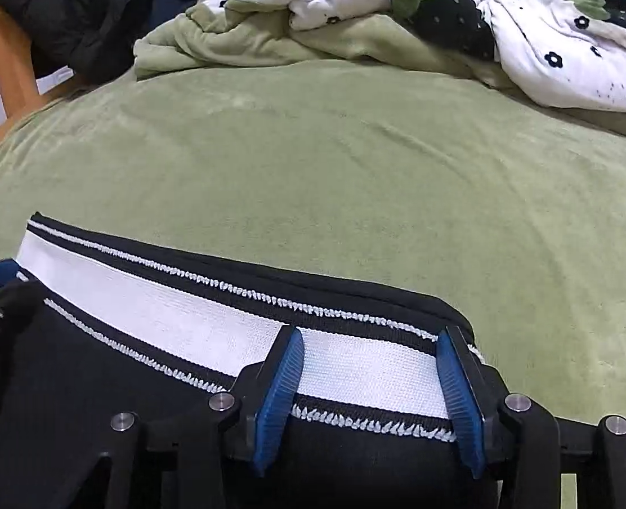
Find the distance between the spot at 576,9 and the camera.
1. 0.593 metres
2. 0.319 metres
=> 2
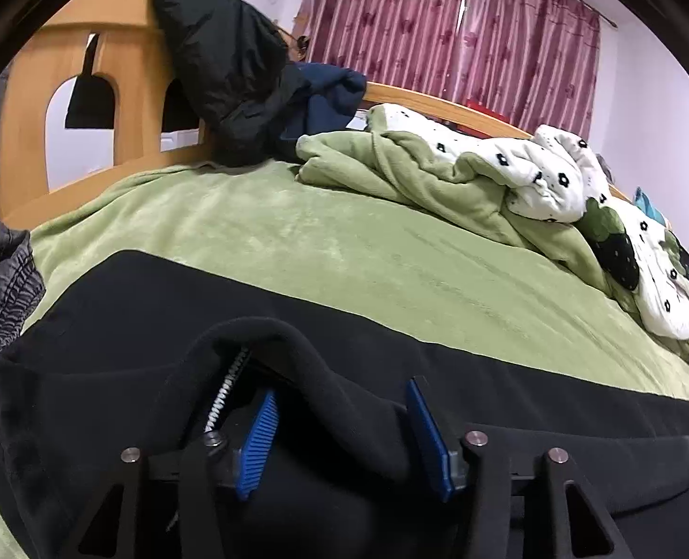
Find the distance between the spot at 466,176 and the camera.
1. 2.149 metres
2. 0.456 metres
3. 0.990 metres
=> 2
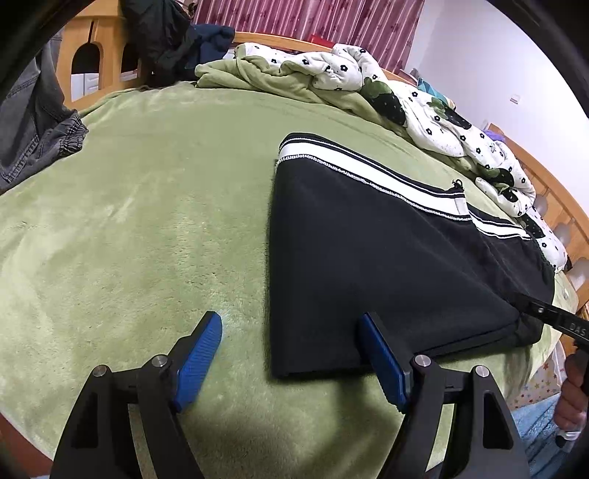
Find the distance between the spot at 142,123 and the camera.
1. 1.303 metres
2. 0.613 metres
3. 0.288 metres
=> 3
